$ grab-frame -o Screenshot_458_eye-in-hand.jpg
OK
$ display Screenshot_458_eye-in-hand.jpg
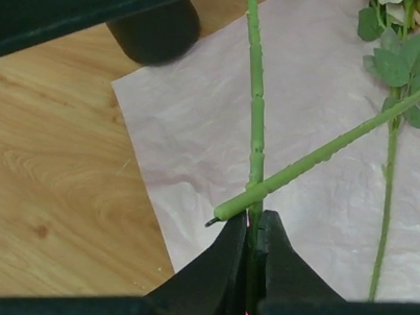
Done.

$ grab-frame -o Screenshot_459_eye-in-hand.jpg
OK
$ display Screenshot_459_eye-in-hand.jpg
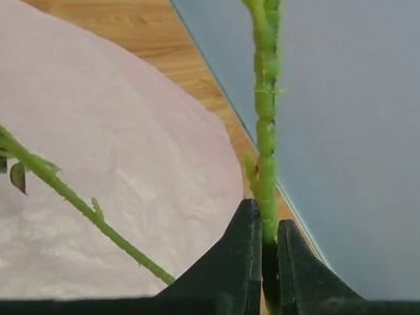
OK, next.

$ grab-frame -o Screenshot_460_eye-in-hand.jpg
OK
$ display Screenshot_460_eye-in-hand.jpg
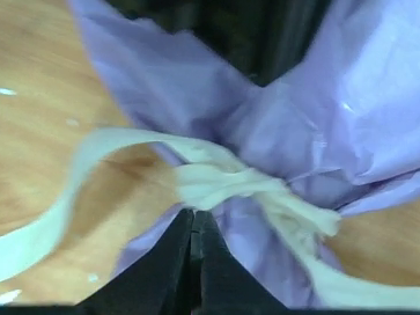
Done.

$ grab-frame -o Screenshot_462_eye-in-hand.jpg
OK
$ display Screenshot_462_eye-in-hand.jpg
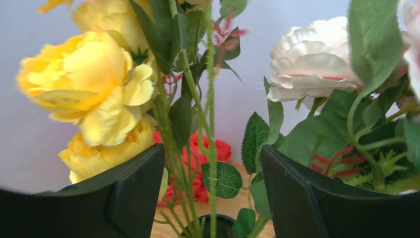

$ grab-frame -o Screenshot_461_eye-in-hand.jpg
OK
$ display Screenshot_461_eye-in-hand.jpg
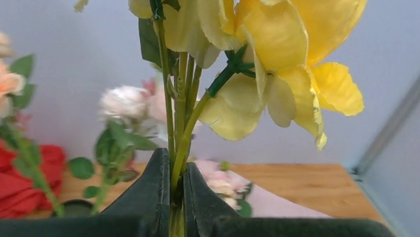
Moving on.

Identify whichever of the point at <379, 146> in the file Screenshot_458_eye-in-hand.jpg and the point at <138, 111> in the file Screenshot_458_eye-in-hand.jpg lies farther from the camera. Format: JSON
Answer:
{"value": "point at <138, 111> in the file Screenshot_458_eye-in-hand.jpg"}
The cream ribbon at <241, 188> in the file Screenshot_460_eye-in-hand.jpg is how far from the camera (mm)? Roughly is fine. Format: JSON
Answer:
{"value_mm": 188}
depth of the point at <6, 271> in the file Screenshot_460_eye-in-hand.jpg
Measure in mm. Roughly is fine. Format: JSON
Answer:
{"value_mm": 239}
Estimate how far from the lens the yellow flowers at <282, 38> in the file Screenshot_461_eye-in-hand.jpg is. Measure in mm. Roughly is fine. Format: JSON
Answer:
{"value_mm": 83}
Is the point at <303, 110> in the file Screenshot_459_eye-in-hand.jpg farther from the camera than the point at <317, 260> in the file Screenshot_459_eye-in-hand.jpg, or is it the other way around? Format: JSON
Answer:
{"value": "point at <303, 110> in the file Screenshot_459_eye-in-hand.jpg"}
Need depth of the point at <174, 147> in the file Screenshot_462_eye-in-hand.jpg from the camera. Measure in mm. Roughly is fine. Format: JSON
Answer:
{"value_mm": 171}
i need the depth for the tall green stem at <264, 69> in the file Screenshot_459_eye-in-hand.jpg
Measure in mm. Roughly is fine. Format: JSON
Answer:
{"value_mm": 108}
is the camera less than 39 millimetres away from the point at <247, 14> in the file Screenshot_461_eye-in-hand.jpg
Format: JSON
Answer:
{"value": false}
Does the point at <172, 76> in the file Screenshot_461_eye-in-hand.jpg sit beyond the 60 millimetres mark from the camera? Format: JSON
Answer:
{"value": true}
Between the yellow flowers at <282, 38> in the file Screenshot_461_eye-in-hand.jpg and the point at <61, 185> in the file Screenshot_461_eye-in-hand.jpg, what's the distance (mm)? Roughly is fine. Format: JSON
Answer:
{"value_mm": 742}
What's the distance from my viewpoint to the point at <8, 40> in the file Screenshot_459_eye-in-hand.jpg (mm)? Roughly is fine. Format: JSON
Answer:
{"value_mm": 470}
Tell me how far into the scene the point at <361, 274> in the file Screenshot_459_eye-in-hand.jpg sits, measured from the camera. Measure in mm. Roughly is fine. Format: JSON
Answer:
{"value_mm": 722}
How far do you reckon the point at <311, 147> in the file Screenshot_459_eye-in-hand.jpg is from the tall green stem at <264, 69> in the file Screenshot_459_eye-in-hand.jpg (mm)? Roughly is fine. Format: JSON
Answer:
{"value_mm": 634}
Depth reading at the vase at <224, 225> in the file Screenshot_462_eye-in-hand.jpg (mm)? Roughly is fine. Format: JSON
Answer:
{"value_mm": 216}
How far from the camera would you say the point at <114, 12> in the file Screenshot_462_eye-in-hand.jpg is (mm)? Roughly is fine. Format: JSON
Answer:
{"value_mm": 120}
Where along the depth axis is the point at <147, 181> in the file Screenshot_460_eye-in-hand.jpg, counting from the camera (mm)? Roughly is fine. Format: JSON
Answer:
{"value_mm": 234}
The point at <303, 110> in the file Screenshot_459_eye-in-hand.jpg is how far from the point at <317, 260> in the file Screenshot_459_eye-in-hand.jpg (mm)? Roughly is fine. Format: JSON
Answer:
{"value_mm": 639}
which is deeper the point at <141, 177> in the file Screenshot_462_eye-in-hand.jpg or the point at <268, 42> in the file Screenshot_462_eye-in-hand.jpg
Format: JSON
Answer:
{"value": "point at <268, 42> in the file Screenshot_462_eye-in-hand.jpg"}
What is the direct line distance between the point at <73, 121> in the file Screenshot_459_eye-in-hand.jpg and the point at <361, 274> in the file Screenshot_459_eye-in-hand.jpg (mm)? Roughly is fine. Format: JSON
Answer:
{"value_mm": 516}
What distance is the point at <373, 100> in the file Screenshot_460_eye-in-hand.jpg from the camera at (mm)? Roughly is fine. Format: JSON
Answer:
{"value_mm": 170}
